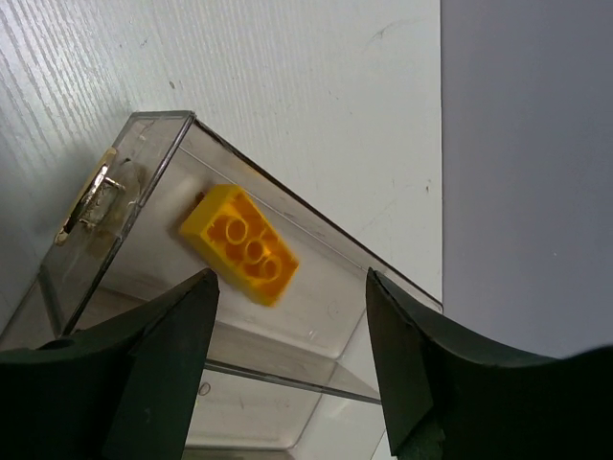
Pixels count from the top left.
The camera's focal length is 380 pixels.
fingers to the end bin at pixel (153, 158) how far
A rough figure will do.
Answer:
Approx. 3 in
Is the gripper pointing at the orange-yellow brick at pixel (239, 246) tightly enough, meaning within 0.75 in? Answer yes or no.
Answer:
No
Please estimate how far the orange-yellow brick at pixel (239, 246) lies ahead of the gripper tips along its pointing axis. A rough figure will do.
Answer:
Approx. 1 in
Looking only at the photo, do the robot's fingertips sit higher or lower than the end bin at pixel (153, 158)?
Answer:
Lower
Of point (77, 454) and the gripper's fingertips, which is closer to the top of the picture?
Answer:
The gripper's fingertips
